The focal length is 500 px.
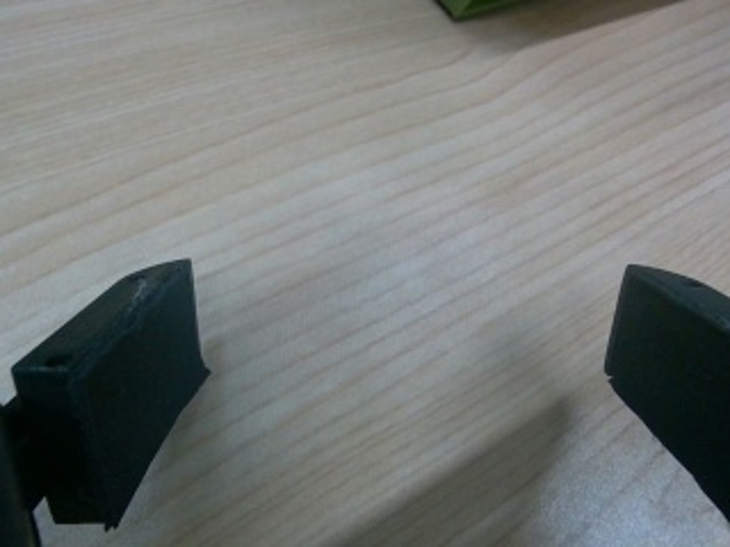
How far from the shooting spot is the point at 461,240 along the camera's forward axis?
0.123 metres

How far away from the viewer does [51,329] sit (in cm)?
10.1

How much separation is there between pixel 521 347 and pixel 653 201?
0.209 ft

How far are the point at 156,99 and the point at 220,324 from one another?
0.071 meters

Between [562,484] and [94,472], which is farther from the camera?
[562,484]

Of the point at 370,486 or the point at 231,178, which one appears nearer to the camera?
the point at 370,486

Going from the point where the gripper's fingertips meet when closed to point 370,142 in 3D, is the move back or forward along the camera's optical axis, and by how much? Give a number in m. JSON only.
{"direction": "forward", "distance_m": 0.022}

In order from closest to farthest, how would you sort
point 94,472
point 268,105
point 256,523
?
point 94,472
point 256,523
point 268,105

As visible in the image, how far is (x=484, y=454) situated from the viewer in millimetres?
98

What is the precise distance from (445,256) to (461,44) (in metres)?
0.082

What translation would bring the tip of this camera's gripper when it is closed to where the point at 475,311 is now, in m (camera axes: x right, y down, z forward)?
(0.017, 0.001, 0.000)

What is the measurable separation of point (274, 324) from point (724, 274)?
11.4 centimetres

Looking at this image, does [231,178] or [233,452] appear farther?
[231,178]

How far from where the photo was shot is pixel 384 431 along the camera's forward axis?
3.87 inches

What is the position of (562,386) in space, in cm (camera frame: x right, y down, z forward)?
(4.3, 2.5, 10.8)

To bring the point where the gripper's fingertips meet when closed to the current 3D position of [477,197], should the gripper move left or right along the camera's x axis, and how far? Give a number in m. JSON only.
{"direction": "right", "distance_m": 0.022}

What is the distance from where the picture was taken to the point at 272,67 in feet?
0.479

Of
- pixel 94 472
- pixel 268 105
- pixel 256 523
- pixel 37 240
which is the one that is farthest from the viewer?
pixel 268 105

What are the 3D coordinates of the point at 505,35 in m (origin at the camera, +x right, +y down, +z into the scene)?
(0.047, -0.080, 0.167)

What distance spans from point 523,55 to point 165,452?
0.155m

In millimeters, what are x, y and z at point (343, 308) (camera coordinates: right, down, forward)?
(-5, 8, 111)

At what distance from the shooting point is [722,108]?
6.37 inches

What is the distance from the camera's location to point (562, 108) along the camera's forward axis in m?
0.152

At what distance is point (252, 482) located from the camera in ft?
0.299

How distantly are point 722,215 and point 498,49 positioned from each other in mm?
84

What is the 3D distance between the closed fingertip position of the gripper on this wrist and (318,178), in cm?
4.0

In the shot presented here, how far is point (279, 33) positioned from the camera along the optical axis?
15.4 centimetres
